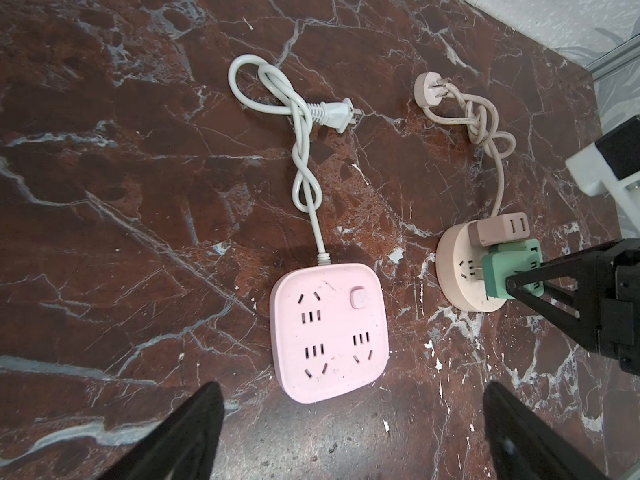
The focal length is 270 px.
**Question:** If you reflected this image in a mirror held along its side edge, would the reflection show the plug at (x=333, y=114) to the left or right of the round beige socket hub?
**Answer:** Right.

**Question:** Suppose something hits the round beige socket hub on the side next to the plug. Does the round beige socket hub move right or left in the image?
**Answer:** Right.

**Question:** If the screen darkens row by row starting at the top, which of the plug or the round beige socket hub goes dark first?
**Answer:** The plug.

